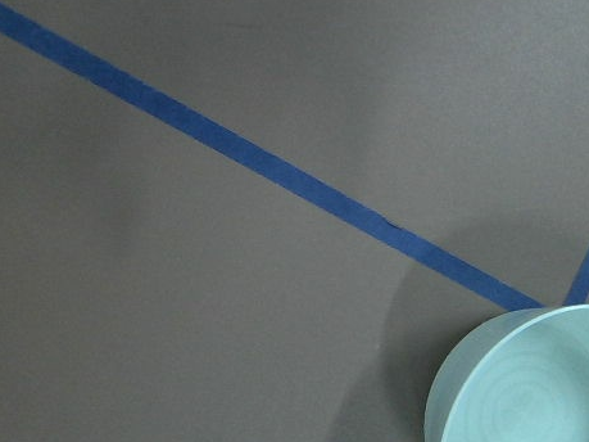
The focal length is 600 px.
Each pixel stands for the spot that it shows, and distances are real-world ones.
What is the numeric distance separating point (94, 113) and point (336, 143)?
0.10 meters

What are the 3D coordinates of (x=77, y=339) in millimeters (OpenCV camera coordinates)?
(-85, 47, 240)

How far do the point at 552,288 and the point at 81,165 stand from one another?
0.21m

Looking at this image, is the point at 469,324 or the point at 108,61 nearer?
the point at 108,61

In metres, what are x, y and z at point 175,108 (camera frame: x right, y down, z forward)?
(-0.047, -0.045, 0.239)

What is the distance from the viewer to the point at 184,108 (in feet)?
0.79

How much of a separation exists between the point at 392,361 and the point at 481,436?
0.05 m

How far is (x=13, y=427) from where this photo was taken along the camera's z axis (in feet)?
0.78

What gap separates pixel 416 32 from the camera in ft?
0.82

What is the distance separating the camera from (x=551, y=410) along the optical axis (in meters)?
0.26

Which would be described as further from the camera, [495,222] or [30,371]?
[495,222]

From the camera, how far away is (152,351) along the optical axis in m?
0.24

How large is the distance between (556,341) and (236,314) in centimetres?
14.1

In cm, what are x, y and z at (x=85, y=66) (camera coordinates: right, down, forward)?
(-8.1, -6.0, 23.4)

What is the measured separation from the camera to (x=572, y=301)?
26.6 cm

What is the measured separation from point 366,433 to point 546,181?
0.447 feet

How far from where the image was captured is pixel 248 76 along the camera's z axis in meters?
0.24

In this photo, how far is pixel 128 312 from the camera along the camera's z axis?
242mm

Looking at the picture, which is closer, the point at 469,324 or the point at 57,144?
the point at 57,144

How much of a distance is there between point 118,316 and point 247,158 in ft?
0.27

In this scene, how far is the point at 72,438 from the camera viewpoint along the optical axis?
242 mm
